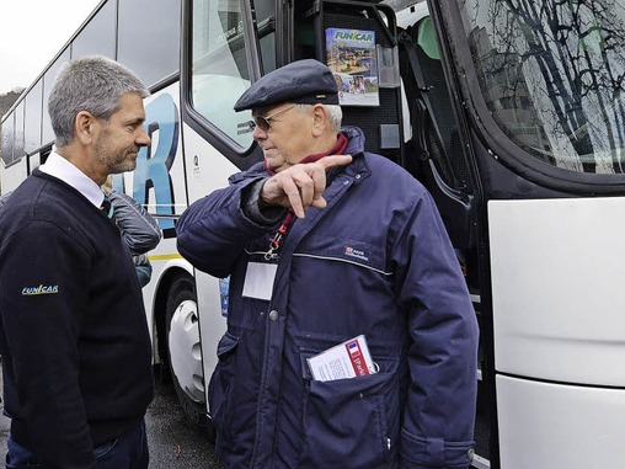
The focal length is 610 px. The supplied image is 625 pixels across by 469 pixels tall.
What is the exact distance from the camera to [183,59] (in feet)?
11.9

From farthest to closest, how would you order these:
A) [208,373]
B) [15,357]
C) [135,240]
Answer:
[208,373] > [135,240] > [15,357]

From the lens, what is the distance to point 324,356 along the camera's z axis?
158 centimetres

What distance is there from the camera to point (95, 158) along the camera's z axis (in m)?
1.78

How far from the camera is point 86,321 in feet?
5.56

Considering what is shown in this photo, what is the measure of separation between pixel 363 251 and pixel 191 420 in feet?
10.8

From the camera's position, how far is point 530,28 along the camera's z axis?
1.95 m

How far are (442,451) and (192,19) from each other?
290 cm

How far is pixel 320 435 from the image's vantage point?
1.56 metres

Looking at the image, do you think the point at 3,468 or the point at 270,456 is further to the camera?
the point at 3,468

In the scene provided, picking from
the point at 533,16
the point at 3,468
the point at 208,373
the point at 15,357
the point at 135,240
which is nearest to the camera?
the point at 15,357

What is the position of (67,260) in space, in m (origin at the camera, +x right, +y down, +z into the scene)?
(-0.64, 0.07, 1.59)

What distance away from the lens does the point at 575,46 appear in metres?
1.87

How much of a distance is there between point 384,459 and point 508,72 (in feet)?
4.03

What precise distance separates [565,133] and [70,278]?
147cm

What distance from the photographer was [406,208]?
5.28ft

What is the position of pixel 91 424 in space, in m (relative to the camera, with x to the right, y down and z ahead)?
(-0.63, 0.54, 1.73)

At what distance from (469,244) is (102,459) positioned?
175 cm

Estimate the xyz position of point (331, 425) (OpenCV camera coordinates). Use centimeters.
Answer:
(5, 48, 156)

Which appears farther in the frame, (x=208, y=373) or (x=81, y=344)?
(x=208, y=373)

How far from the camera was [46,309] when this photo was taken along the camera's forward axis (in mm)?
1526

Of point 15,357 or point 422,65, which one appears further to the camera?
point 422,65

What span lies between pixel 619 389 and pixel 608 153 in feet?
2.17
